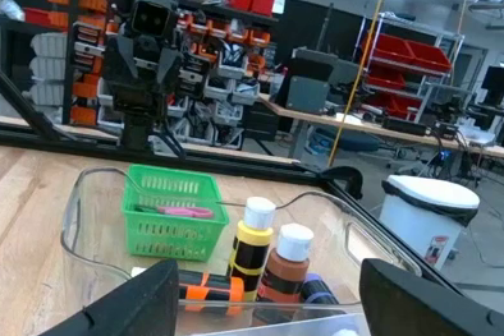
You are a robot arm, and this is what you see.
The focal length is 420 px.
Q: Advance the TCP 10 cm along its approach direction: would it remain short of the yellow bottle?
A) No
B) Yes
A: B
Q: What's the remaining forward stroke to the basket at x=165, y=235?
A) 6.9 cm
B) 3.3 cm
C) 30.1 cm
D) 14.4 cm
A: C
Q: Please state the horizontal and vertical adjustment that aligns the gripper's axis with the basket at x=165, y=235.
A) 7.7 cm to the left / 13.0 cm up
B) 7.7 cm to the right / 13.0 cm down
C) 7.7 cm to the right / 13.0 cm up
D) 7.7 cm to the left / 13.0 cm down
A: D
